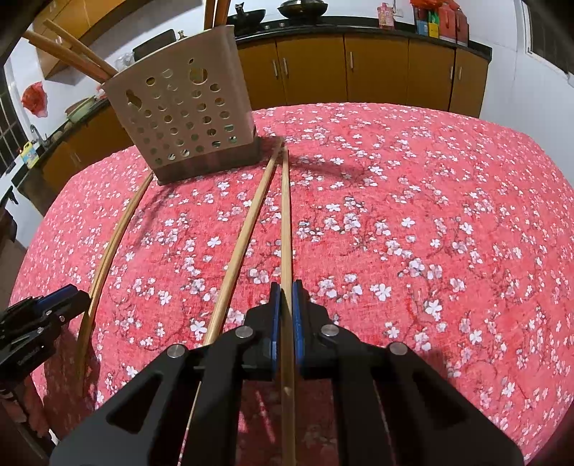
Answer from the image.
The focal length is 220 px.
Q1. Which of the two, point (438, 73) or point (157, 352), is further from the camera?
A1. Point (438, 73).

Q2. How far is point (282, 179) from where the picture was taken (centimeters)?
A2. Approximately 19.4 cm.

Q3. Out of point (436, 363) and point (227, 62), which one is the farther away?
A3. Point (227, 62).

